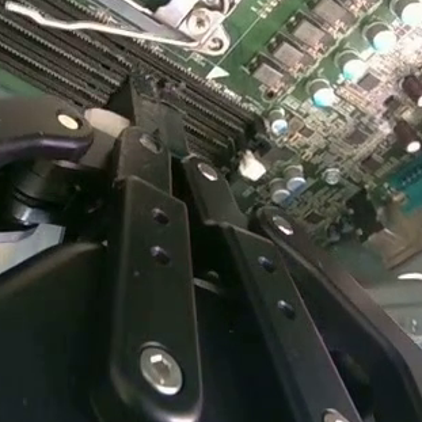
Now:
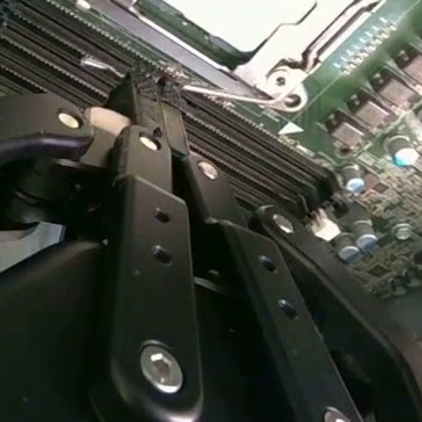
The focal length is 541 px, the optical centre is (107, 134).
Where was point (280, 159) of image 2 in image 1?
[210, 104]
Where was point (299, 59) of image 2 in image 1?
[216, 1]
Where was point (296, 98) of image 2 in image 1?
[218, 41]
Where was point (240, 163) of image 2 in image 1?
hidden
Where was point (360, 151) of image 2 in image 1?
[284, 95]
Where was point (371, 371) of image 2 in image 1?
on the gripper
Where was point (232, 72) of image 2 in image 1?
[154, 14]
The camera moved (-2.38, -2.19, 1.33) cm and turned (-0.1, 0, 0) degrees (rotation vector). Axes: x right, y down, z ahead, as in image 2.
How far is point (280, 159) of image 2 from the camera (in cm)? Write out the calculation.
Match in image 1: (210, 104)
Lens distortion: small
Corrected for the turn = (210, 104) rotated by (0.1, 0, 0) degrees = (210, 103)
Shift in x = 210 - 280 = -70 px
Pixels from centre = 210 - 107 = 103 px
Depth = (focal length × move right - pixels from centre × move ahead) / shift = (541 × (-2.38) - 103 × 1.33) / (-70) = (-1287.58 - 136.99) / (-70) = -1424.57 / (-70) = 20.4 cm
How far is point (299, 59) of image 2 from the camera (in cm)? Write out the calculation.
Match in image 1: (216, 1)
Lens distortion: small
Corrected for the turn = (216, 1) rotated by (0.1, 0, 0) degrees = (216, 0)
Shift in x = 216 - 299 = -83 px
Pixels from centre = 216 - 107 = 109 px
Depth = (focal length × move right - pixels from centre × move ahead) / shift = (541 × (-2.38) - 109 × 1.33) / (-83) = (-1287.58 - 144.97) / (-83) = -1432.55 / (-83) = 17.3 cm
